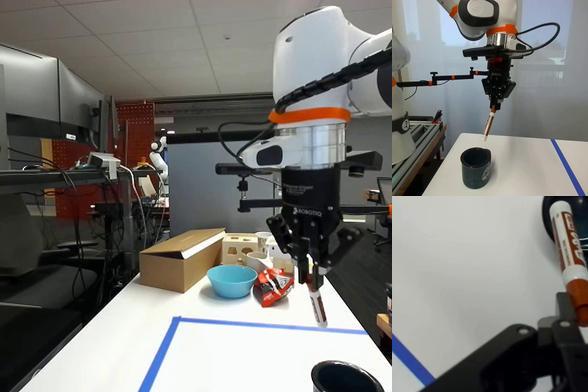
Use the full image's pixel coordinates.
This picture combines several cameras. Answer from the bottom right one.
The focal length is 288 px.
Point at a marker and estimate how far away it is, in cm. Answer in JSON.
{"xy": [568, 238], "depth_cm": 21.3}
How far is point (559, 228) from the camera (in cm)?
22.4
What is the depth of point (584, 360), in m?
0.095
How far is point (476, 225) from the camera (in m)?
0.418
